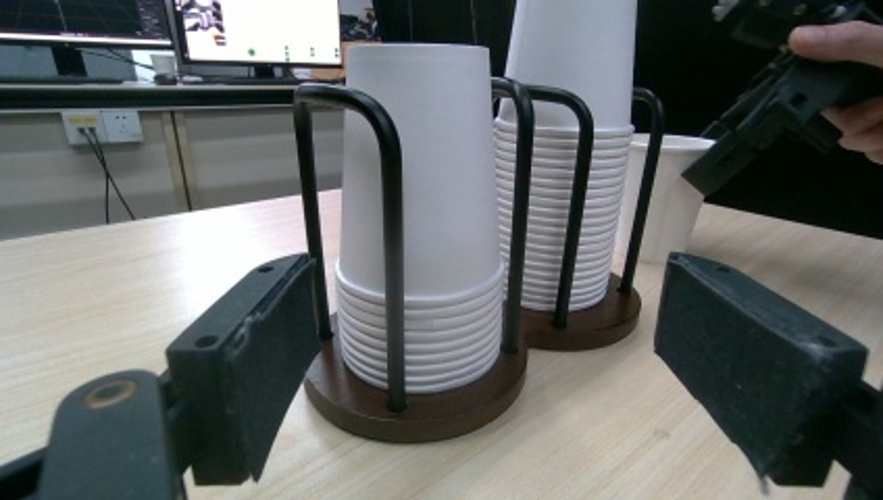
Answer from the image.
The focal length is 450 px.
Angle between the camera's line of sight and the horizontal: 22 degrees
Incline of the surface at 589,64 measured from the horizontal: 85 degrees
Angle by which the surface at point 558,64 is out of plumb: 5 degrees
